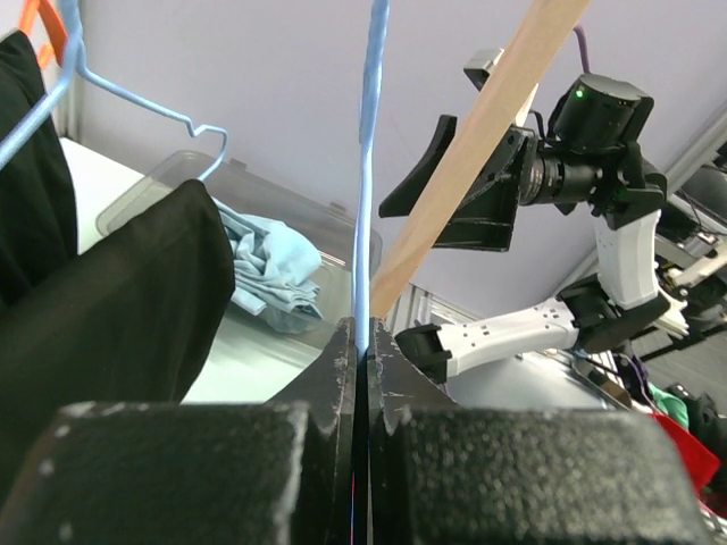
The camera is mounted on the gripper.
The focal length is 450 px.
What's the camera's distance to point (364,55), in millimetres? Its depth is about 715 mm.
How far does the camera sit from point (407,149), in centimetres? Point (407,149) sits about 79.8 cm away.
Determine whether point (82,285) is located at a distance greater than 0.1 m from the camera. Yep
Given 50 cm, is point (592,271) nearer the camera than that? Nope
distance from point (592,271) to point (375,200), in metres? I get 0.443 m.
